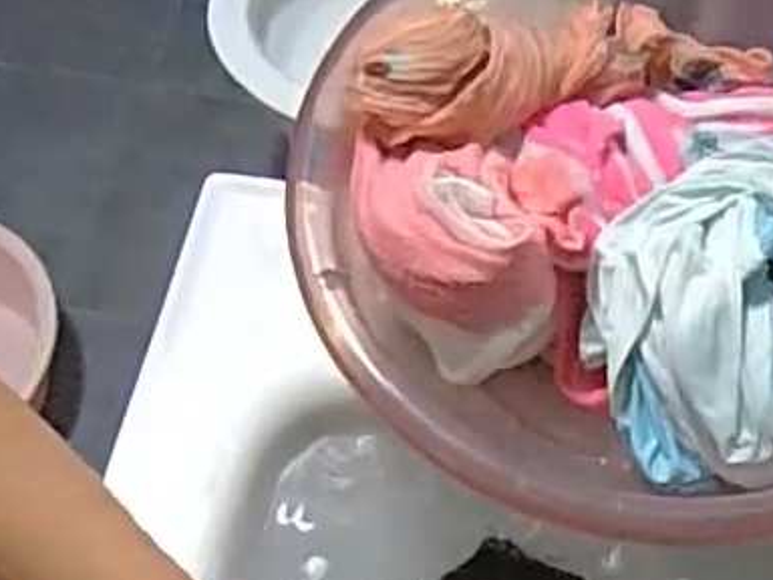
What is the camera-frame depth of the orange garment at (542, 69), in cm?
59.2
